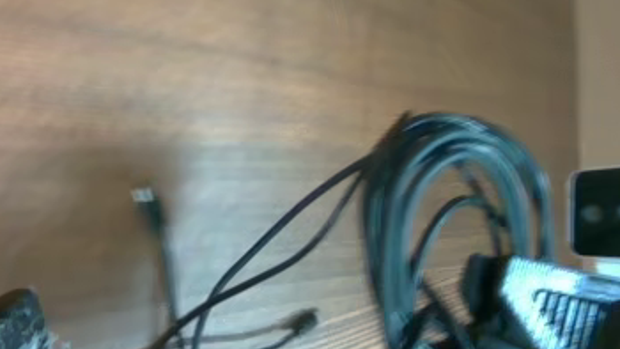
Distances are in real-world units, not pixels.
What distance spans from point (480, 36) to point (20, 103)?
0.444 m

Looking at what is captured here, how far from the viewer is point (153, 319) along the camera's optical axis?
0.302 m

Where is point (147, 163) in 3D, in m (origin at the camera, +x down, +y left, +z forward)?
(-0.006, 0.082, 0.296)

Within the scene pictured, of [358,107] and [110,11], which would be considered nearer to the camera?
[110,11]

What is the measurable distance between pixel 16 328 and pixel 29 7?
20.2cm

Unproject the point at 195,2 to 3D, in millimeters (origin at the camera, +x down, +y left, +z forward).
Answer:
(-95, 63, 313)

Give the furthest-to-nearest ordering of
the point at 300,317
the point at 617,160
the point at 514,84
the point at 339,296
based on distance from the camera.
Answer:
the point at 617,160
the point at 514,84
the point at 339,296
the point at 300,317

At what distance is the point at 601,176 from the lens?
0.866 feet

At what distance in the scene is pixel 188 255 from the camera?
0.316 m

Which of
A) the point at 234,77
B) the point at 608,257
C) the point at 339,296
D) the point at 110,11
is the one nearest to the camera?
the point at 608,257

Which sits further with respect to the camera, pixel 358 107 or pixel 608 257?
pixel 358 107

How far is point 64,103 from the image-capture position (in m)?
0.264

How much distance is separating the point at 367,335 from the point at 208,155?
0.196 metres

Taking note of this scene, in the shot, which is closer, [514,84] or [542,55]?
[514,84]

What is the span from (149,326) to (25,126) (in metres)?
0.117

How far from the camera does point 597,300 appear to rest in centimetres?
19.7

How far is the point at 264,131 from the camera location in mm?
353

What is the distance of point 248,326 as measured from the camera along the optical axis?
13.74 inches

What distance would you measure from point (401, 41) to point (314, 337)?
9.33 inches

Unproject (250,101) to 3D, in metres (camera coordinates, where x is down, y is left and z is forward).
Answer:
(-0.044, 0.035, 0.344)

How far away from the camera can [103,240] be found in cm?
28.1

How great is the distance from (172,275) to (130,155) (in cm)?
6.8

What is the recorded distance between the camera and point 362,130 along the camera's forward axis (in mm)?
424
